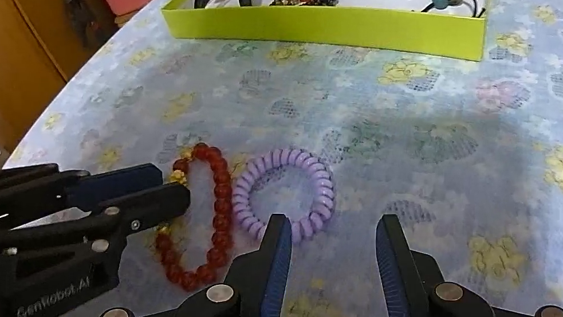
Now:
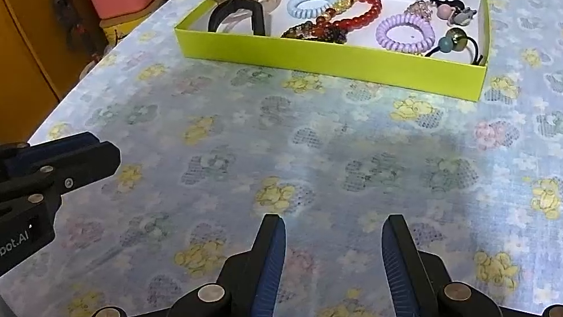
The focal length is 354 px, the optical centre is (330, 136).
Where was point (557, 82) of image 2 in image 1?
out of view
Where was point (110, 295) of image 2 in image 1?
hidden
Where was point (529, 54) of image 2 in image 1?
[542, 11]
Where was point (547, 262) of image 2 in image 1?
out of view
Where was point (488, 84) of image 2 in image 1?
[492, 41]
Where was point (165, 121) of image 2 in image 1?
[147, 102]
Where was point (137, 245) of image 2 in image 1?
hidden
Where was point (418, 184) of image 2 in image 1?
[405, 155]
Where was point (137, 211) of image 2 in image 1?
hidden
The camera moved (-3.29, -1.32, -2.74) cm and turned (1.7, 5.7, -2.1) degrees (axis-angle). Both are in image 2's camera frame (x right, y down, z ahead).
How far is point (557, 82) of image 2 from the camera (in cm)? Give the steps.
Match in image 1: out of view, so can't triangulate
Depth by eye ≈ 25.9 cm
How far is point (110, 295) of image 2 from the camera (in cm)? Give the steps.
Match in image 1: hidden, so can't triangulate
Depth by eye ≈ 16.6 cm
